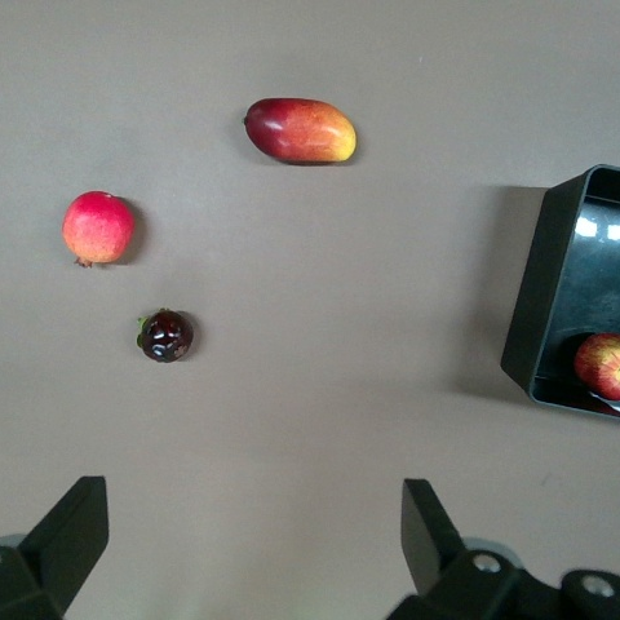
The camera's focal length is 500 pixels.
1. Exercise: find the lateral displacement from the fingertips to the red-yellow fruit seen at (291,129).
right by 0.015 metres
2. Give the vertical distance between the gripper's pointing direction and the red-yellow fruit seen at (291,129) in the hand-mounted camera view.
up by 0.224 metres
3. How far ahead, along the approach direction, is the red-yellow fruit seen at (291,129) from the gripper fingers?
0.378 metres
